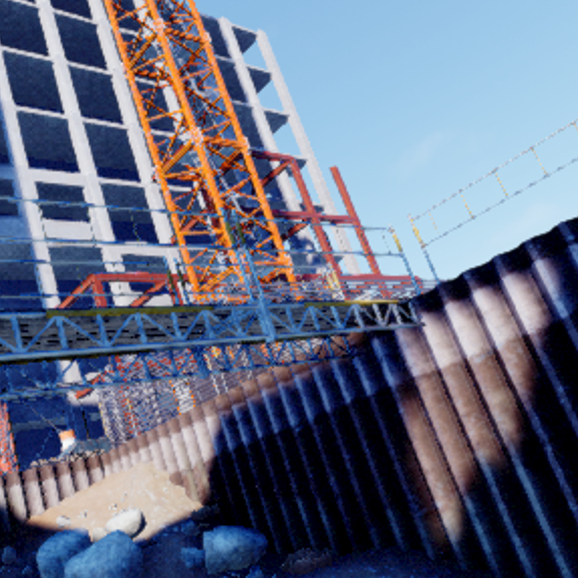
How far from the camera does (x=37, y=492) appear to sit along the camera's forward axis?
16.3 metres

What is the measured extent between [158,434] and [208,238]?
2856cm

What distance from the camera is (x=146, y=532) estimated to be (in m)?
14.2

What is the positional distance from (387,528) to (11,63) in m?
32.8

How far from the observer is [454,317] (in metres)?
10.9

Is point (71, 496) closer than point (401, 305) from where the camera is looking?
No

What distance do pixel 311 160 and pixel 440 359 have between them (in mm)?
39419

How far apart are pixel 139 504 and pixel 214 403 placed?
3148mm

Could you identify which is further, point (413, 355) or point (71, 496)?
point (71, 496)

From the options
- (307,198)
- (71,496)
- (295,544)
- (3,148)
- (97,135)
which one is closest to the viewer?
(295,544)

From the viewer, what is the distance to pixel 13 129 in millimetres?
30733

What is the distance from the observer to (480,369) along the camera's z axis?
420 inches

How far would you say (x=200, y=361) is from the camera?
9.37 meters

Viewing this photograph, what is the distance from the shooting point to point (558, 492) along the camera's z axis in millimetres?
10035

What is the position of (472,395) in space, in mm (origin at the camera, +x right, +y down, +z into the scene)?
(2754, 1692, 10899)

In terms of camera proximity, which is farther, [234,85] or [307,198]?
[234,85]

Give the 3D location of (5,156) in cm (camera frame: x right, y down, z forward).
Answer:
(-1640, -768, 3473)

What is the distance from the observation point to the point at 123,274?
26.7 metres

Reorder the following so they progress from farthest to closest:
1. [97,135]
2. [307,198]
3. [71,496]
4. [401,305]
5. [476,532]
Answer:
[307,198] → [97,135] → [71,496] → [401,305] → [476,532]

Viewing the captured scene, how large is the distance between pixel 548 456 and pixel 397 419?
8.25ft

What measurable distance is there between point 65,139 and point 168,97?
8260mm

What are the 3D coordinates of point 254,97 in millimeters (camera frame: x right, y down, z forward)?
(-2903, -13931, 47471)

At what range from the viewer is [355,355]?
12.1 metres
